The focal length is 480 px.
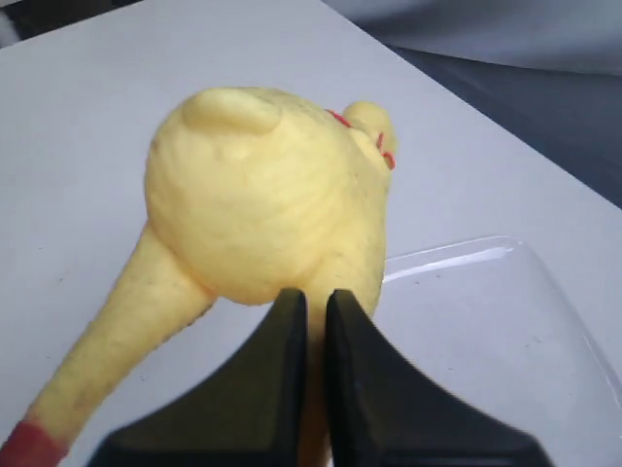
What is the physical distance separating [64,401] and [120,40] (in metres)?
0.834

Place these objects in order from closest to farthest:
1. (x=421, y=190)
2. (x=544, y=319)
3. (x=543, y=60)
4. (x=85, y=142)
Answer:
(x=544, y=319), (x=421, y=190), (x=85, y=142), (x=543, y=60)

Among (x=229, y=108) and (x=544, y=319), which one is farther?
(x=544, y=319)

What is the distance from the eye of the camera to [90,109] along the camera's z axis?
71.6cm

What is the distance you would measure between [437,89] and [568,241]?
0.944ft

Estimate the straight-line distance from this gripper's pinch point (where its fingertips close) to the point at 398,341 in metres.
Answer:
0.359

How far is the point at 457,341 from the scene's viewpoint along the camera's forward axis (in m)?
0.455

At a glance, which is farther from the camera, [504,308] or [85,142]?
[85,142]

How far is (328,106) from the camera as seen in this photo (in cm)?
68.4

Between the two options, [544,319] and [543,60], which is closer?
[544,319]

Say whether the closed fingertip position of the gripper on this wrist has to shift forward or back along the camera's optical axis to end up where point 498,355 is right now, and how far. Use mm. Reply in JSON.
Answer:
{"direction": "forward", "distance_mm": 324}

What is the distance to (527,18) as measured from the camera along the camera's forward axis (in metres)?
0.771

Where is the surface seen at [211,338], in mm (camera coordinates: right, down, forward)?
(-97, 123, 475)

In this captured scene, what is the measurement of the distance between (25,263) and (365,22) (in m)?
0.779

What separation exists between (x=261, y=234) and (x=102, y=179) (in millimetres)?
562

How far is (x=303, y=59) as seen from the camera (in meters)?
0.760

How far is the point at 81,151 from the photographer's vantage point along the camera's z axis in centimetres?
66.1

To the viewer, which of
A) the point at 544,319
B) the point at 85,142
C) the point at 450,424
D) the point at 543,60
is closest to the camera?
the point at 450,424

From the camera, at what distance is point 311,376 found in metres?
0.101

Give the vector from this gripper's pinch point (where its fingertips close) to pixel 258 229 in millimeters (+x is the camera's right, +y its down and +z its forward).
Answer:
(-15, -30, 5)

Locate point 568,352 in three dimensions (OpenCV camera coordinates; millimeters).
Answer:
(234, 126, 439)

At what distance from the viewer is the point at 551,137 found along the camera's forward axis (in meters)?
0.841

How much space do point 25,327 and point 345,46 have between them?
0.592 m

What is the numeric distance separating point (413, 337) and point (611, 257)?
232mm

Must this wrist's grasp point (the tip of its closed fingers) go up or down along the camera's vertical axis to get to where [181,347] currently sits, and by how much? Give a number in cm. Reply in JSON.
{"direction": "down", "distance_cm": 9.7}

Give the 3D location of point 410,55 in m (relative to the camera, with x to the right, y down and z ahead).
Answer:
(0.214, -0.336, 1.024)

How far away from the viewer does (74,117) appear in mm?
708
